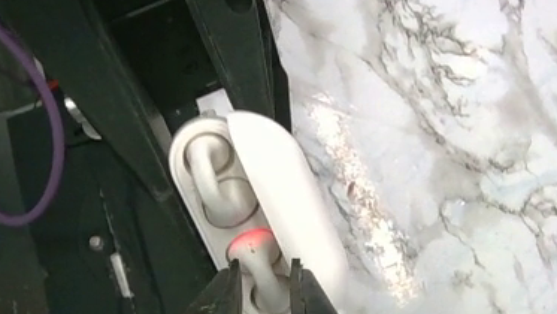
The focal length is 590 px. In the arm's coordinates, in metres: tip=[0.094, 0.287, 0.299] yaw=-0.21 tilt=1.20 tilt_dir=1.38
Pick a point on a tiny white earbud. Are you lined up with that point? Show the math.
Tiny white earbud: at (253, 247)
Going straight down, the gripper lands at: (272, 292)
Offset right in the picture ≈ -0.004 m
Offset up in the picture ≈ 0.011 m
Picture right, in the arm's axes = (cos(yaw), sin(yaw)) = (cos(-0.21), sin(-0.21)) = (0.978, -0.208)
Picture up, in the arm's axes = (-sin(yaw), cos(yaw)) = (0.208, 0.978)
Move = offset right · picture right + offset up · picture up = -0.004 · (0.978, -0.208) + 0.011 · (0.208, 0.978) = (-0.002, 0.012) m
New position = tip + move = (0.094, 0.287) + (-0.002, 0.012) = (0.092, 0.299) m
Distance to move = √((-0.002)² + 0.012²) = 0.012 m
Lined up (within 0.02 m)? 0.012 < 0.02, so yes
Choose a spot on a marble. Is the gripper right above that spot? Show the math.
Marble: at (529, 117)
Going straight down, the gripper lands at: (272, 292)
Offset right in the picture ≈ 0.178 m
Offset up in the picture ≈ 0.180 m
Picture right, in the arm's axes = (cos(yaw), sin(yaw)) = (cos(-0.21), sin(-0.21)) = (0.978, -0.208)
Picture up, in the arm's axes = (-sin(yaw), cos(yaw)) = (0.208, 0.978)
Move = offset right · picture right + offset up · picture up = 0.178 · (0.978, -0.208) + 0.180 · (0.208, 0.978) = (0.212, 0.139) m
New position = tip + move = (0.094, 0.287) + (0.212, 0.139) = (0.306, 0.426) m
Distance to move = √(0.212² + 0.139²) = 0.254 m
Lined up (within 0.02 m)? 0.254 ≥ 0.02, so no
